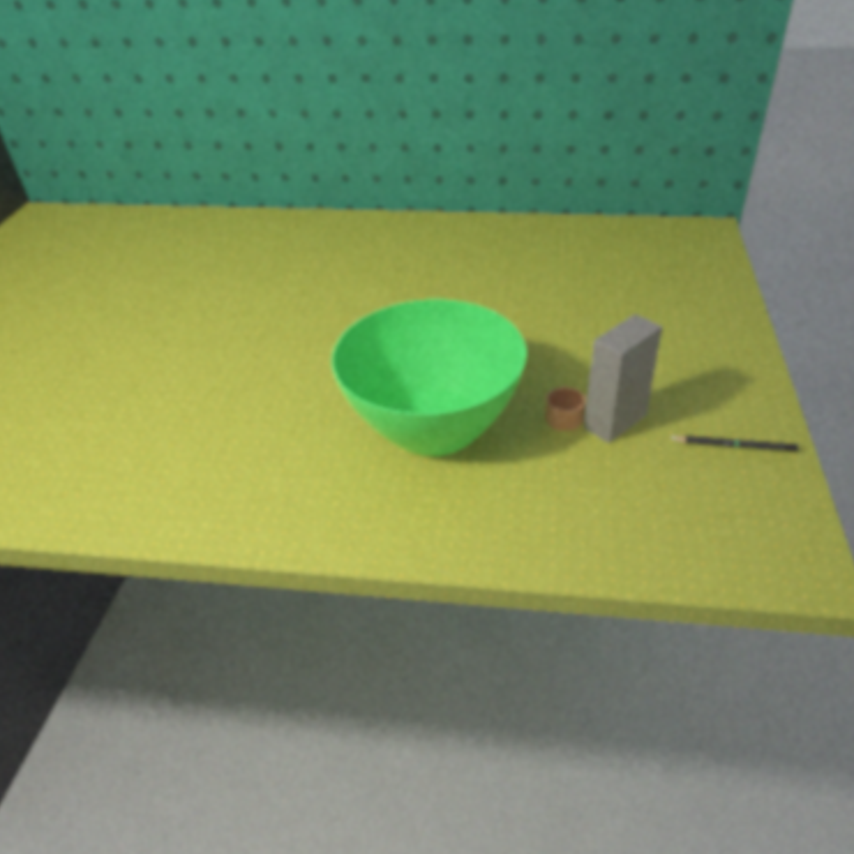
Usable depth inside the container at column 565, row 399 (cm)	2.3 cm
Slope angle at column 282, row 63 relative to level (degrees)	90°
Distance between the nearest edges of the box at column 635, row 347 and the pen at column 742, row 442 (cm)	4.3 cm
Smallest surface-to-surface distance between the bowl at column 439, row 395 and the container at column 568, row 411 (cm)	4.6 cm
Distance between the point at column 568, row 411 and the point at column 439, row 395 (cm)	15.5 cm
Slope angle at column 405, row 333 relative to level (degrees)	68°
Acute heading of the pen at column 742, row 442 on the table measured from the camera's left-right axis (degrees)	11°
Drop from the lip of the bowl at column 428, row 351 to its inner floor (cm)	9.5 cm
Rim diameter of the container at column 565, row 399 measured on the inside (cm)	3.8 cm
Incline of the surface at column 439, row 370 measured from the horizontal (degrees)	57°
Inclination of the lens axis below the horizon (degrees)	42°
